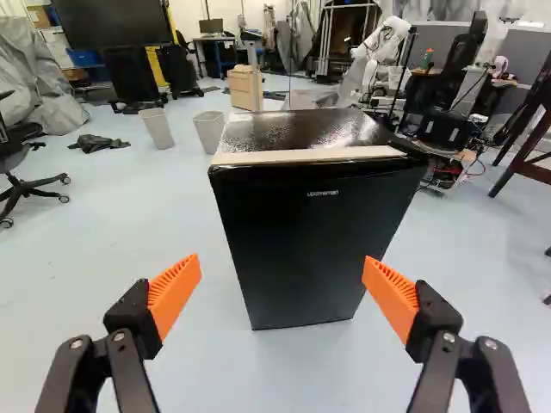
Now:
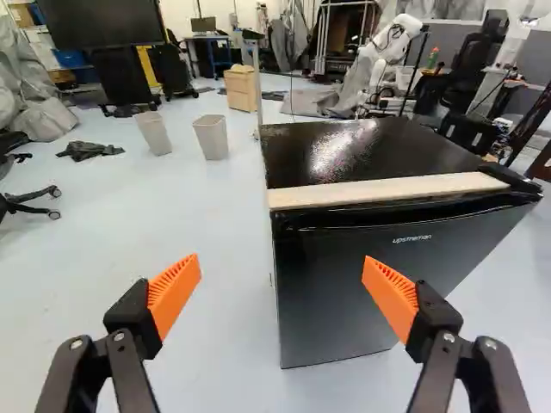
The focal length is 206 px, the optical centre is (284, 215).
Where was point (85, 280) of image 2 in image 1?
[88, 254]
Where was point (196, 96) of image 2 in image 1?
[202, 95]
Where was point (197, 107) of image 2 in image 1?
[201, 106]
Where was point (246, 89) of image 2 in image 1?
[247, 88]
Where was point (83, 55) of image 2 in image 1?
[95, 55]
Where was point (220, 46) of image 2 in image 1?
[227, 47]
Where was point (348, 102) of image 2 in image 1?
[345, 102]
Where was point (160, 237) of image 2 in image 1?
[157, 220]
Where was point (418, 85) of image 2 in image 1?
[412, 85]
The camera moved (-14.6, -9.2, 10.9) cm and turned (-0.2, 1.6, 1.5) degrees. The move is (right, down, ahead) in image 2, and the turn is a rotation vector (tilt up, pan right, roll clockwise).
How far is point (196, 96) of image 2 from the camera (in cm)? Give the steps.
Same point in image 1: (202, 95)
Lens distortion: small
Without the rotation = (202, 95) rotated by (0.2, -1.6, -1.5) degrees = (192, 95)
Disparity in x = 192 - 196 = -4 px, too small to triangulate
Estimated depth ~ 449.6 cm
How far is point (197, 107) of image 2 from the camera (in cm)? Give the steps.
Same point in image 1: (201, 106)
Lens distortion: small
Without the rotation = (201, 106) rotated by (0.2, -1.6, -1.5) degrees = (191, 106)
Disparity in x = 191 - 197 = -6 px, too small to triangulate
Estimated depth ~ 385.4 cm
